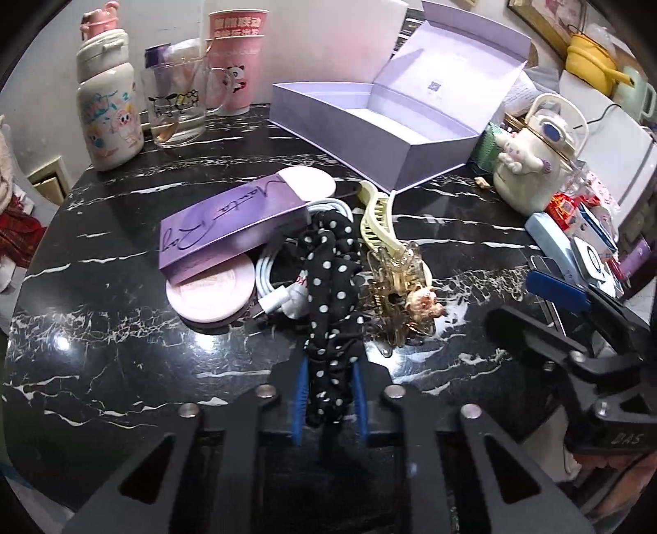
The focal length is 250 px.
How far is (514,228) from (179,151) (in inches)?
16.81

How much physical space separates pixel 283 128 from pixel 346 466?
354 millimetres

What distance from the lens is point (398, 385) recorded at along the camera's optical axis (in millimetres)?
79

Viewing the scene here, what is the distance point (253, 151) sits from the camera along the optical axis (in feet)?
0.802

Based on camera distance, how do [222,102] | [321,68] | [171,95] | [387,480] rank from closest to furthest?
1. [387,480]
2. [171,95]
3. [222,102]
4. [321,68]

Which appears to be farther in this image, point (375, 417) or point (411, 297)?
point (411, 297)

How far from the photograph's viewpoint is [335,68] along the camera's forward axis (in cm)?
32.4

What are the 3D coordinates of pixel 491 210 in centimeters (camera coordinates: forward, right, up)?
(26.6, 21.1, 8.8)

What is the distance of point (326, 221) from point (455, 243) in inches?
5.79

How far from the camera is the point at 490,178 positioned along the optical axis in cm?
32.3

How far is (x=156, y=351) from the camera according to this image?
0.373 ft

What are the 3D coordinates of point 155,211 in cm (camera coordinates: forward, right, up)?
(17.2, -14.6, 5.6)

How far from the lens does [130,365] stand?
104 millimetres

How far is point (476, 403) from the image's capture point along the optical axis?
0.410 feet

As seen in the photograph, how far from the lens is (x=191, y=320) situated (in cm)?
12.0

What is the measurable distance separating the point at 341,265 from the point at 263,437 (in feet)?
0.247

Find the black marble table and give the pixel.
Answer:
(103, 349)

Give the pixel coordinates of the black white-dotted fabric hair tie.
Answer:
[331,296]

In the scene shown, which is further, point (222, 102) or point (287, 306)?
point (222, 102)
